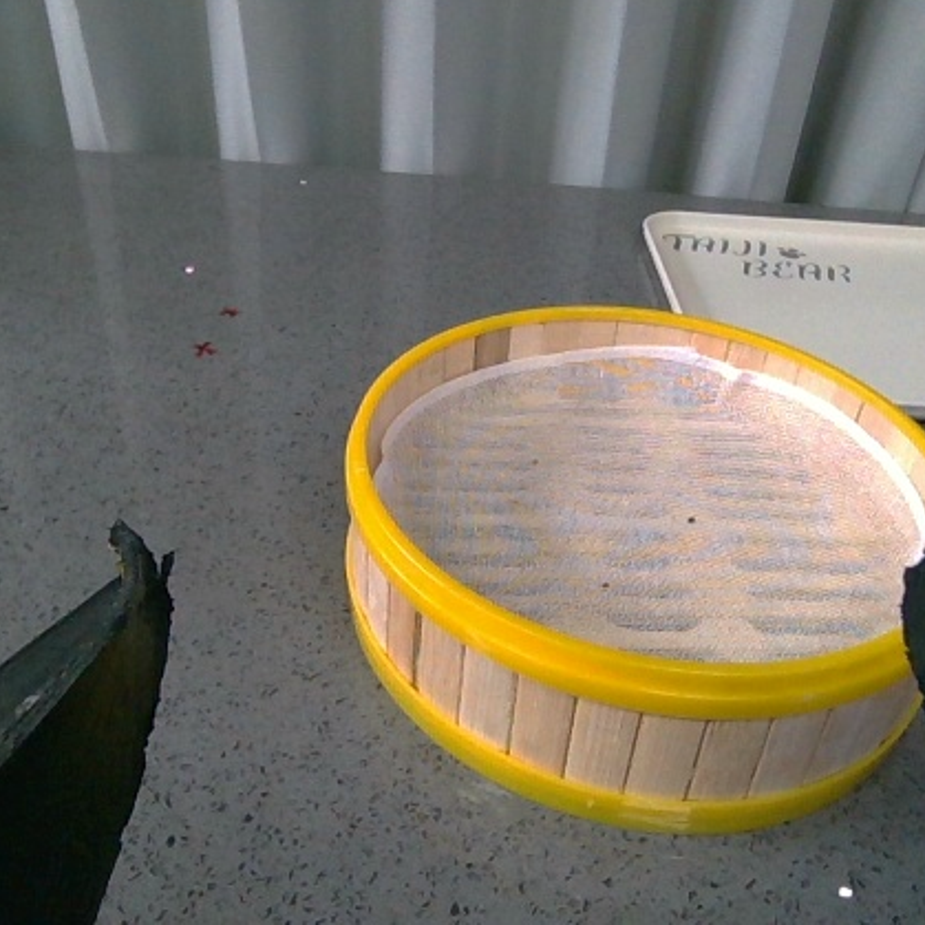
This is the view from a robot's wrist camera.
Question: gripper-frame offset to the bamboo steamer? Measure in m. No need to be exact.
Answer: Right by 0.04 m / down by 0.13 m / forward by 0.09 m

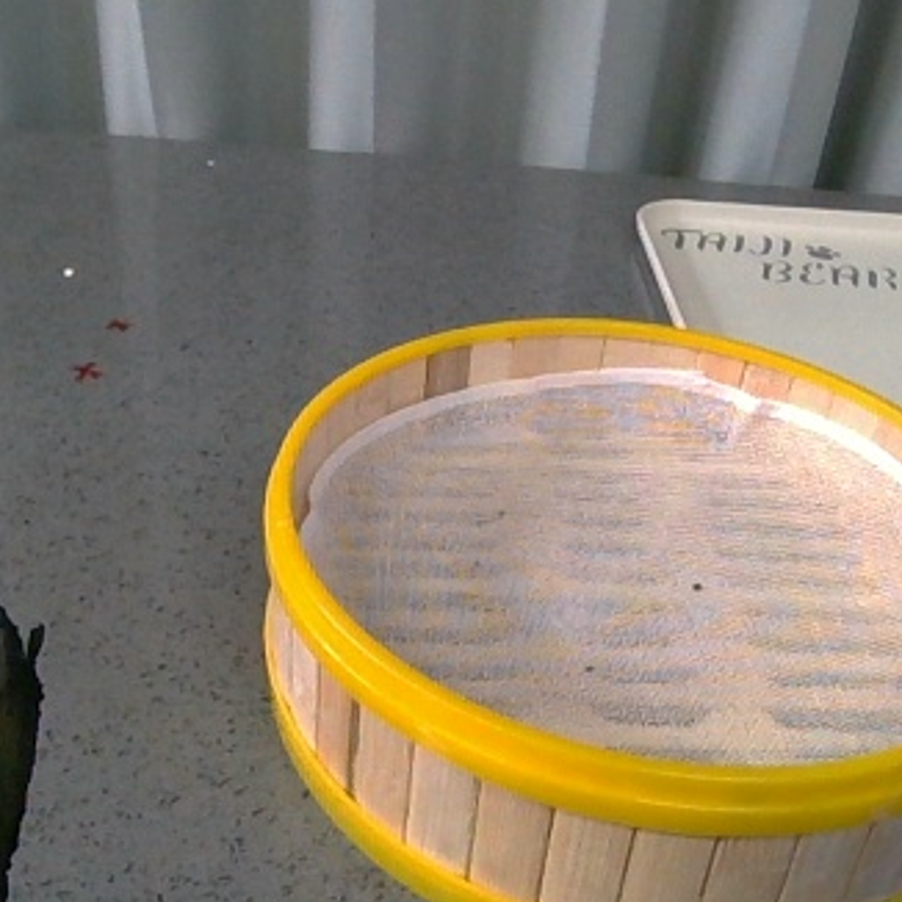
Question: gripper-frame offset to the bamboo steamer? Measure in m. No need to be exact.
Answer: Right by 0.04 m / down by 0.13 m / forward by 0.09 m

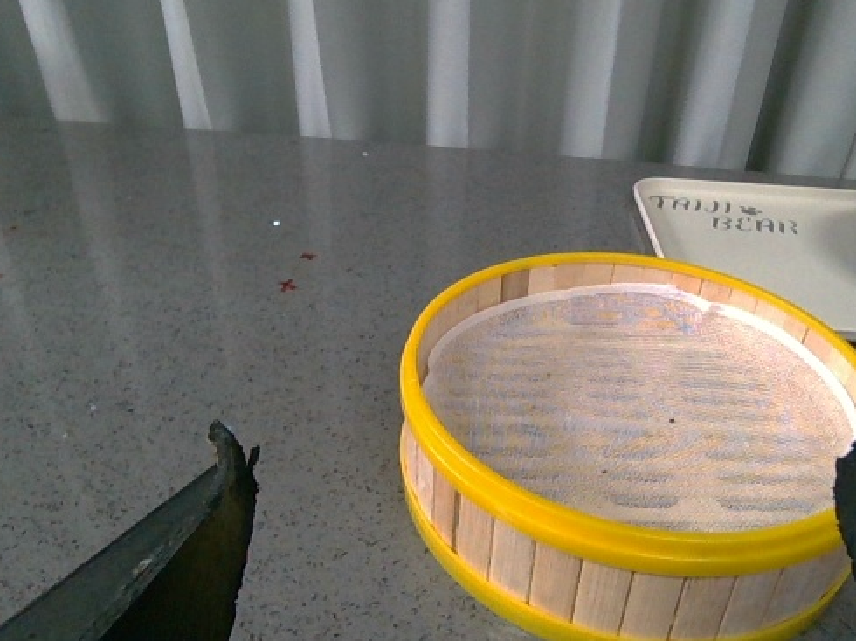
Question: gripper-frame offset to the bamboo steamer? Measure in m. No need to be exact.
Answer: Right by 0.04 m / down by 0.13 m / forward by 0.09 m

